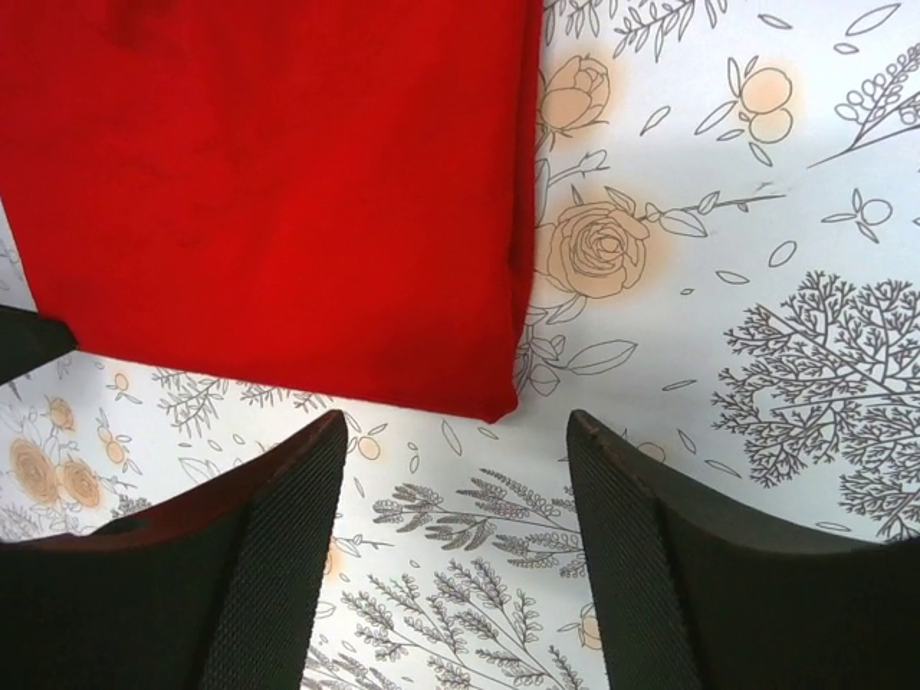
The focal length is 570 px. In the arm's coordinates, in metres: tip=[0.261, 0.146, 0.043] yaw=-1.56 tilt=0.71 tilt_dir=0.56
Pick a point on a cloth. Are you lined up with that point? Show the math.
Cloth: at (232, 173)
Going straight down, the gripper lands at: (491, 392)
Offset right in the image: about -0.088 m
Offset up in the image: about 0.065 m
Image right, in the arm's axes = (cos(yaw), sin(yaw)) = (cos(-1.56), sin(-1.56)) = (0.011, -1.000)
Image up, in the arm's axes = (-sin(yaw), cos(yaw)) = (1.000, 0.011)
Move = offset right * image right + offset up * image up = -0.088 * (0.011, -1.000) + 0.065 * (1.000, 0.011) = (0.064, 0.089) m
New position = tip + move = (0.261, 0.146) + (0.064, 0.089) = (0.325, 0.235) m
Length of the move = sqrt(0.064^2 + 0.089^2) = 0.110 m
Lined up (within 0.02 m)? 0.110 >= 0.02, so no
